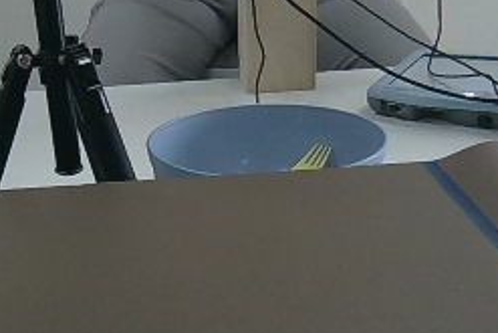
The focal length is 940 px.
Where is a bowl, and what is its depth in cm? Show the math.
Position in the image: (234, 140)
Opposite edges: (147, 147), (383, 129)
Size in pixels = √((383 − 147)² + (147 − 129)²) = 237 px
Actual size ≈ 19.7 cm
Depth = focal length × actual size / size in pixels = 940 × 19.7 / 237 = 78.1 cm
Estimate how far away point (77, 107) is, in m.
0.70
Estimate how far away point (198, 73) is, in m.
1.53
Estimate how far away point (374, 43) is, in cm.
147.6
